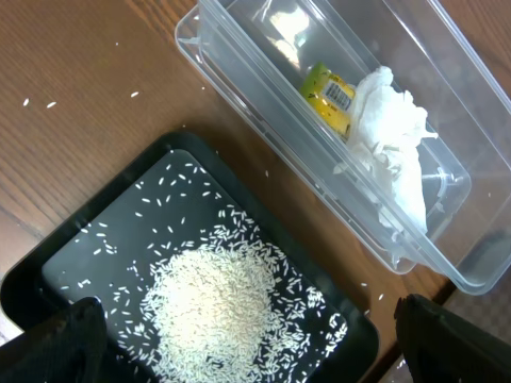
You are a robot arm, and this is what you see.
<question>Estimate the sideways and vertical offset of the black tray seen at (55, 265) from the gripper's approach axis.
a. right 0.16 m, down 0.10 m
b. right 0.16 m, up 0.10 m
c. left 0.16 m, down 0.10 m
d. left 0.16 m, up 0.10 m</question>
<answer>c</answer>
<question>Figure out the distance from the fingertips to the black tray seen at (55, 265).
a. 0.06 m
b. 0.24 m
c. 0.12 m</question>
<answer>b</answer>
